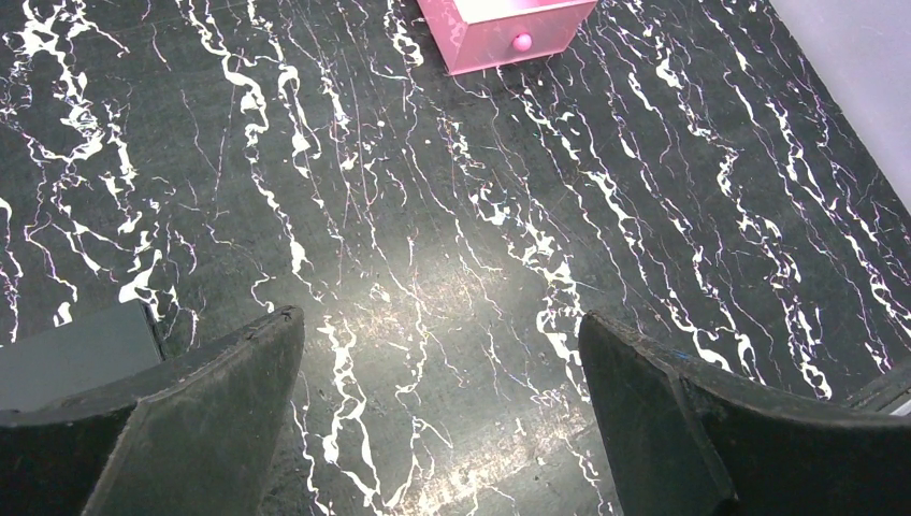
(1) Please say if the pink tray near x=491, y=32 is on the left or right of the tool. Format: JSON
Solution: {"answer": "right"}
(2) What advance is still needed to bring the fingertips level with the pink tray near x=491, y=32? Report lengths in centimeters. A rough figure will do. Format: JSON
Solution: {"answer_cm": 38}
